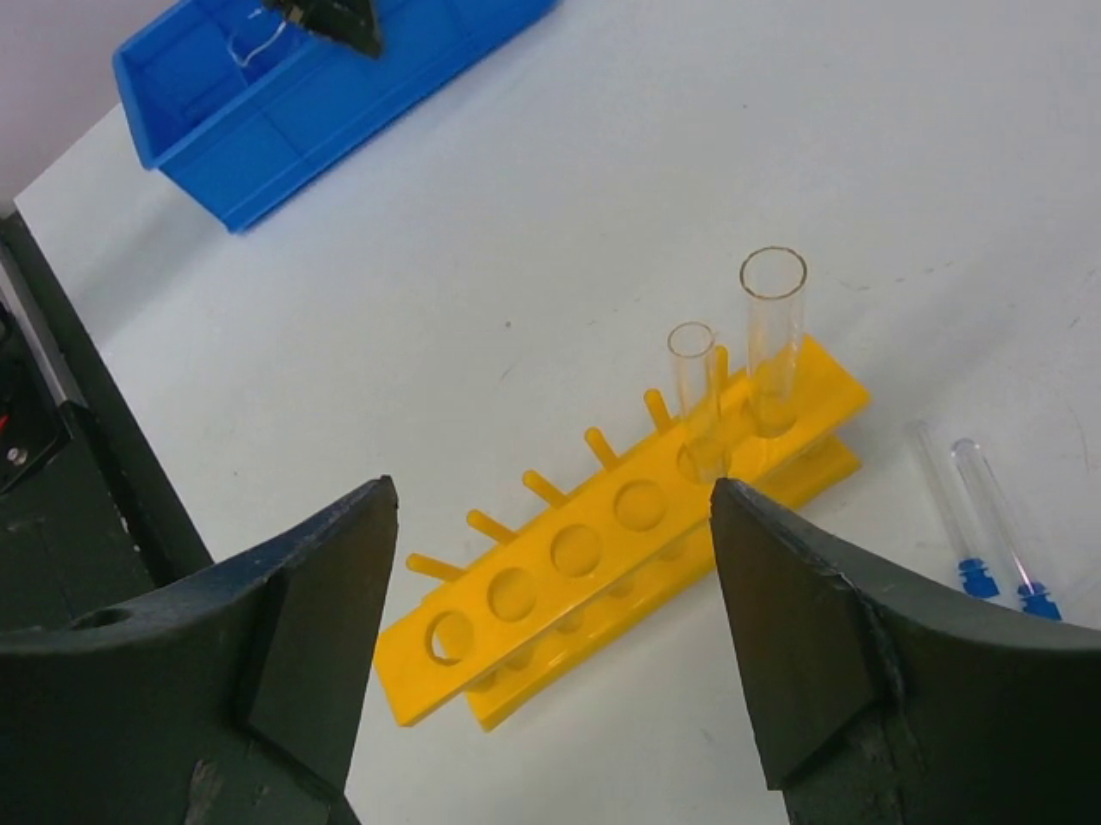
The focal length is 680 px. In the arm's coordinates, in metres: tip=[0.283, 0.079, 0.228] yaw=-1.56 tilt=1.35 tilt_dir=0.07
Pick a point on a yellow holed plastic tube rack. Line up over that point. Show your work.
Yellow holed plastic tube rack: at (616, 545)
Where the gripper would land: (676, 631)
Error right in the image: about -0.011 m
Error up in the image: about 0.022 m
Image right, in the arm's axes = (cos(yaw), sin(yaw)) = (cos(-1.56), sin(-1.56)) = (0.011, -1.000)
Image up, in the arm's axes = (-sin(yaw), cos(yaw)) = (1.000, 0.011)
Move = error right * image right + error up * image up = -0.011 * (0.011, -1.000) + 0.022 * (1.000, 0.011) = (0.022, 0.011) m
Target = tip + move = (0.283, 0.079) + (0.022, 0.011) = (0.305, 0.090) m
Length of the move = sqrt(0.022^2 + 0.011^2) = 0.025 m
Lined up already (within 0.02 m)? 0.025 >= 0.02, so no
